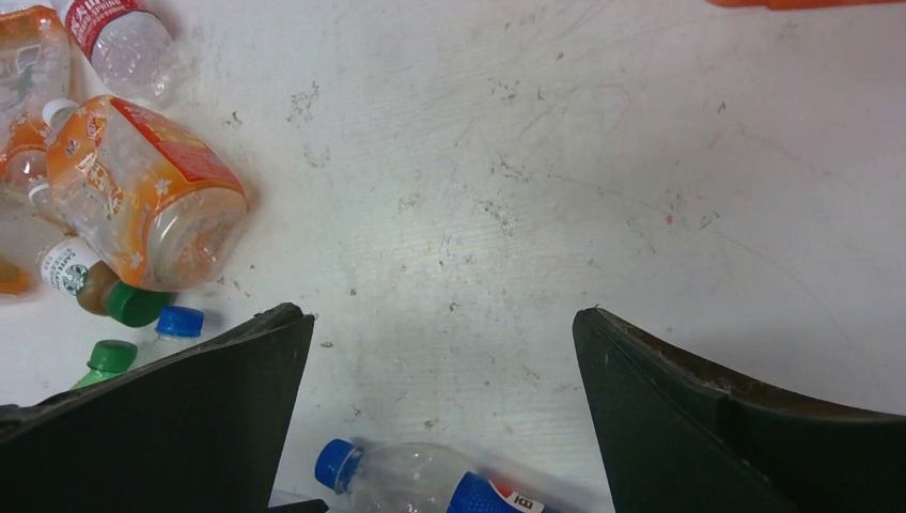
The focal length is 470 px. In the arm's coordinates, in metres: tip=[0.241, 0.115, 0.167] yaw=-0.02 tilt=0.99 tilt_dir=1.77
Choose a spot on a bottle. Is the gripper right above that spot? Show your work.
Bottle: pixel (149, 195)
Spot straight below the gripper: (522, 303)
Gap right in the image ≈ -0.242 m
Gap up in the image ≈ 0.072 m
Image right, in the arm's axes = (cos(yaw), sin(yaw)) = (cos(-0.02), sin(-0.02)) = (1.000, -0.020)
Image up, in the arm's axes = (-sin(yaw), cos(yaw)) = (0.020, 1.000)
Move = gap right × image right + gap up × image up = -0.242 × (1.000, -0.020) + 0.072 × (0.020, 1.000) = (-0.241, 0.077) m
Target = tip + move = (0.241, 0.115) + (-0.241, 0.077) = (0.000, 0.192) m
Distance to move = √((-0.241)² + 0.077²) = 0.253 m
Lined up (within 0.02 m)? 0.253 ≥ 0.02, so no
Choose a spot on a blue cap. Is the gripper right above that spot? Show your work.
Blue cap: pixel (181, 321)
Spot straight below the gripper: (522, 303)
Gap right in the image ≈ -0.250 m
Gap up in the image ≈ -0.016 m
Image right, in the arm's axes = (cos(yaw), sin(yaw)) = (cos(-0.02), sin(-0.02)) = (1.000, -0.020)
Image up, in the arm's axes = (-sin(yaw), cos(yaw)) = (0.020, 1.000)
Move = gap right × image right + gap up × image up = -0.250 × (1.000, -0.020) + (-0.016) × (0.020, 1.000) = (-0.250, -0.011) m
Target = tip + move = (0.241, 0.115) + (-0.250, -0.011) = (-0.009, 0.104) m
Distance to move = √((-0.250)² + (-0.011)²) = 0.250 m
Lined up (within 0.02 m)? 0.250 ≥ 0.02, so no
